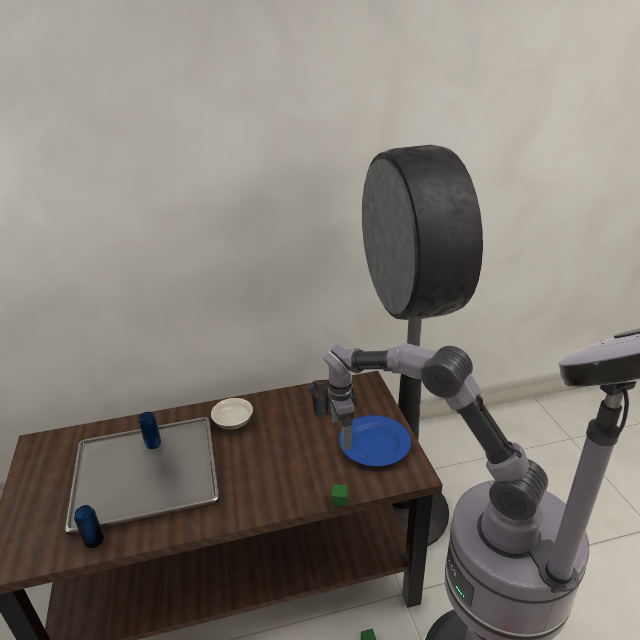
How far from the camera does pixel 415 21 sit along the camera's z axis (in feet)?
7.040

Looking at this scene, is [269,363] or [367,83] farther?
[269,363]

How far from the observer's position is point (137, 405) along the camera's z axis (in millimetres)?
2729

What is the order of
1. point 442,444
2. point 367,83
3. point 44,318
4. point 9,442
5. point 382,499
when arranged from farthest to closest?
1. point 442,444
2. point 9,442
3. point 44,318
4. point 367,83
5. point 382,499

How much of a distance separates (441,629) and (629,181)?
222.8cm

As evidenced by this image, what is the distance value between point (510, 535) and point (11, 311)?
6.791 ft

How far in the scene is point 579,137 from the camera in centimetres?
257.6

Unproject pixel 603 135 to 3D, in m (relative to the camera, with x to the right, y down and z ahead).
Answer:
(1.310, -0.853, 2.602)

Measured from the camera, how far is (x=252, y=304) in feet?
8.532

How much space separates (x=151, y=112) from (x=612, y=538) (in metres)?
2.639

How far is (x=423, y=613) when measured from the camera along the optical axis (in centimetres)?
225.4

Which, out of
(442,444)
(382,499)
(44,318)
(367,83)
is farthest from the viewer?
(442,444)

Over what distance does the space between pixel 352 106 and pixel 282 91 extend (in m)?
0.290

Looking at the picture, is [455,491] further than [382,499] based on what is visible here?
Yes

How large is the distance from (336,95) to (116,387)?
163.5cm

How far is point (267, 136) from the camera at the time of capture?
2.229 metres

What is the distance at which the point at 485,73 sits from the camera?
231.6cm

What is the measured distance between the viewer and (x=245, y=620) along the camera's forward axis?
2.252 m

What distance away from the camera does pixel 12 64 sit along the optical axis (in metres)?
1.900

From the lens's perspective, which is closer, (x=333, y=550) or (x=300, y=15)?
(x=300, y=15)

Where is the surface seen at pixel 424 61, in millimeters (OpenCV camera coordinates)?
(414, -1024, 2230)

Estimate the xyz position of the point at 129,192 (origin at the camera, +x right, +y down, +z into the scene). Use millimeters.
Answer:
(-747, -500, 2208)

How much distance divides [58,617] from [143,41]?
6.784 feet
